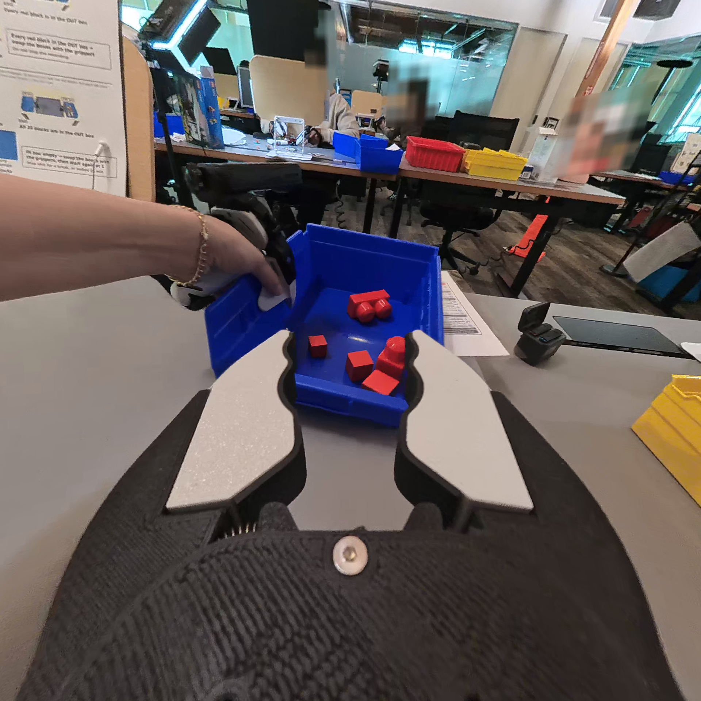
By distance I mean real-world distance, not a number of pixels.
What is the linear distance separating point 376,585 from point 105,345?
0.435 m

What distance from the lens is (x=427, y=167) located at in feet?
5.188

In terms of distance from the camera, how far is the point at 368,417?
29.2 centimetres

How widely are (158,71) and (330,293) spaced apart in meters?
1.552

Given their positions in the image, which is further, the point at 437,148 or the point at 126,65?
the point at 437,148

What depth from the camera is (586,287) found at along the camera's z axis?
2.565m

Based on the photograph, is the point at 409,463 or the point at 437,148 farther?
the point at 437,148

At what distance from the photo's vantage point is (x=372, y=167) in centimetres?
144.8

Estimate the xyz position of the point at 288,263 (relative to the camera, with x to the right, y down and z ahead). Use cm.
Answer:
(-7.0, -9.9, 33.4)

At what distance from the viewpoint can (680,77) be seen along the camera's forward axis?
15.409 feet

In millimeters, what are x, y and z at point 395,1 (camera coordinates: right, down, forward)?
(744, -5803, 4892)

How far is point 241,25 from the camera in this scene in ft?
13.940

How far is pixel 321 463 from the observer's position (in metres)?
0.273

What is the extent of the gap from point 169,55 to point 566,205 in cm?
205.6

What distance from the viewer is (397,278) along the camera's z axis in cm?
49.8

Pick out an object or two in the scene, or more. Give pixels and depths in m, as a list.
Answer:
- table (95, 360): 0.337 m

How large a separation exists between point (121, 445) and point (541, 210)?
213.6 centimetres

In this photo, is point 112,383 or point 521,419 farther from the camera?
point 112,383
